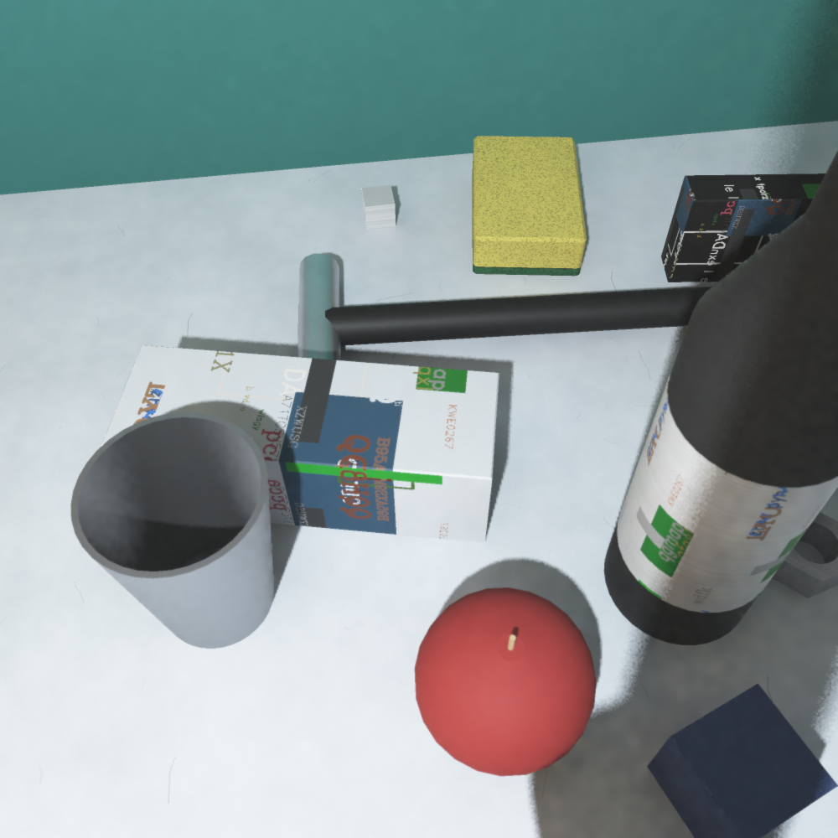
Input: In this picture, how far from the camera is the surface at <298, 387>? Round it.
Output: 45 cm
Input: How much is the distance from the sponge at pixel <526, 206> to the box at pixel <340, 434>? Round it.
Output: 25 cm
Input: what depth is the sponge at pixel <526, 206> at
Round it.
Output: 58 cm
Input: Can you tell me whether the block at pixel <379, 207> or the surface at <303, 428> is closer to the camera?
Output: the surface at <303, 428>
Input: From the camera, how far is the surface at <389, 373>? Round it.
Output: 45 cm
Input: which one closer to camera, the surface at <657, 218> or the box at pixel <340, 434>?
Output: the box at pixel <340, 434>
